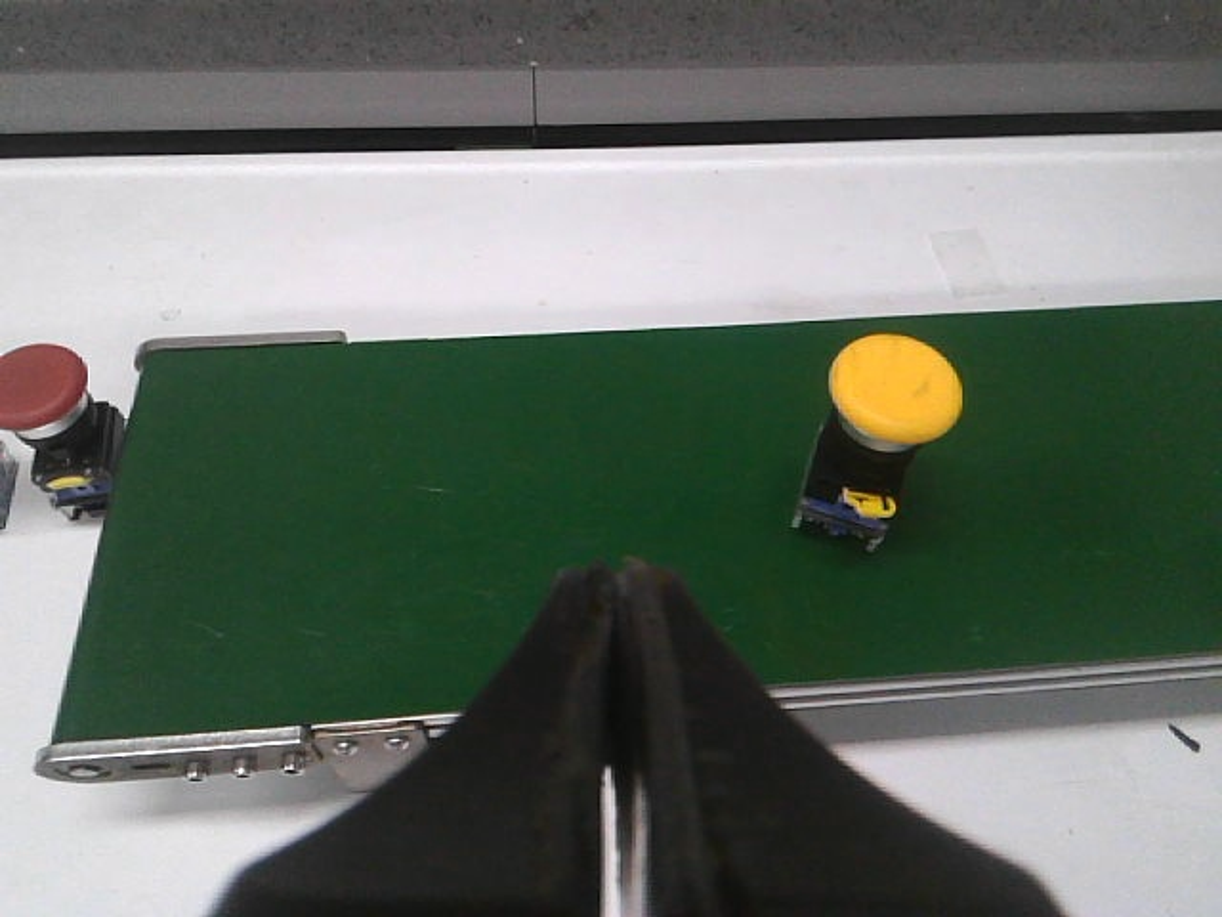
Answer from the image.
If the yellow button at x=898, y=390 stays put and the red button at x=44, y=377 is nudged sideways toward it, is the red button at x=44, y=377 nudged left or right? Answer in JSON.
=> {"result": "right"}
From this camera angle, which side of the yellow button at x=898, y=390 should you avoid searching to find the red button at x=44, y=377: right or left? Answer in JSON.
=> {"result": "right"}
